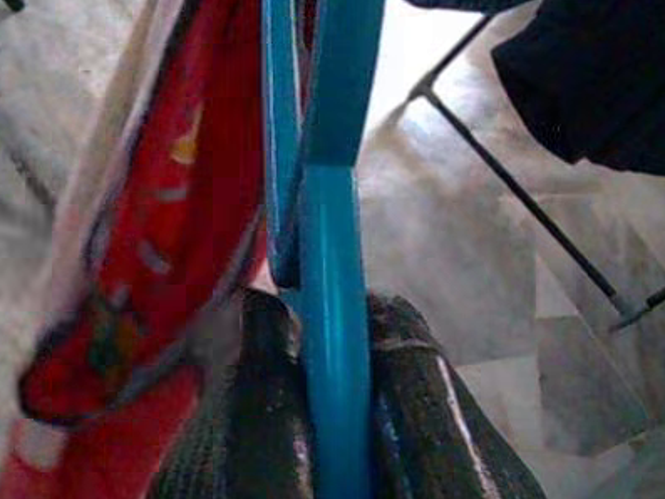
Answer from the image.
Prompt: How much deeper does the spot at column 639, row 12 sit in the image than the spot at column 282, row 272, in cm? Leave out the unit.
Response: 41.3

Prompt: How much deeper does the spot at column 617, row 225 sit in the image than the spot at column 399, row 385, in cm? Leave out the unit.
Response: 110.8

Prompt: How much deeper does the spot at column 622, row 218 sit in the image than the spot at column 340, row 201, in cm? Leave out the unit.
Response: 111.8

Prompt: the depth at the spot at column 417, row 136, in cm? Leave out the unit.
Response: 108.1

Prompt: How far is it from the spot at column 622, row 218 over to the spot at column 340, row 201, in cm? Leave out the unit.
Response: 122.0

